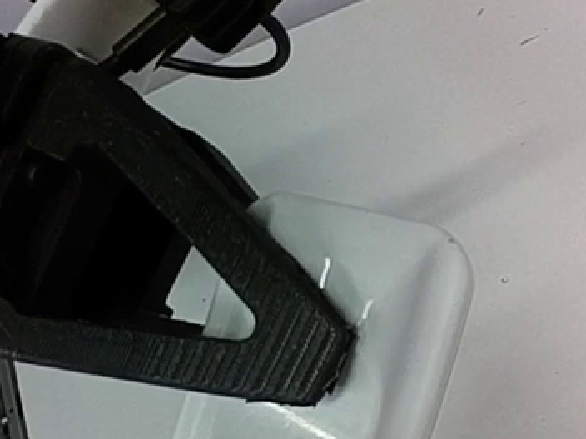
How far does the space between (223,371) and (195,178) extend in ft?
0.113

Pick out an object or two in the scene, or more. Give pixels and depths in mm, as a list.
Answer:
- remote [403,336]: 97 mm

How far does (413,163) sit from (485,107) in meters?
0.086

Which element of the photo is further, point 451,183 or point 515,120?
point 515,120

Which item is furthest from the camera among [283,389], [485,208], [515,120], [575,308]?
[515,120]

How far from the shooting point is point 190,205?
3.97 inches

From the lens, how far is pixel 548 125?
423 millimetres

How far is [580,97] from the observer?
1.432 feet

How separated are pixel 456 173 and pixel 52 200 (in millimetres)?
346

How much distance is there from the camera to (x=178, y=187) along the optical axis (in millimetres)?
102

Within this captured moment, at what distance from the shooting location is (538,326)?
1.077ft

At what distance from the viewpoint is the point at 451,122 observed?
44.2 centimetres

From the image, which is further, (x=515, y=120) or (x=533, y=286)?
(x=515, y=120)

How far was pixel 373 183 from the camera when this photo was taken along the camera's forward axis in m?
0.419

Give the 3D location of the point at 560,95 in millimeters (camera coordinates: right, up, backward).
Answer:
(225, 105, -440)

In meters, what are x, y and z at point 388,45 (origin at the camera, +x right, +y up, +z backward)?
(0.091, 0.162, -0.516)

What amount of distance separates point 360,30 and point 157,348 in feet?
1.626

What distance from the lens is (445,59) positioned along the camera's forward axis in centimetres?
49.1
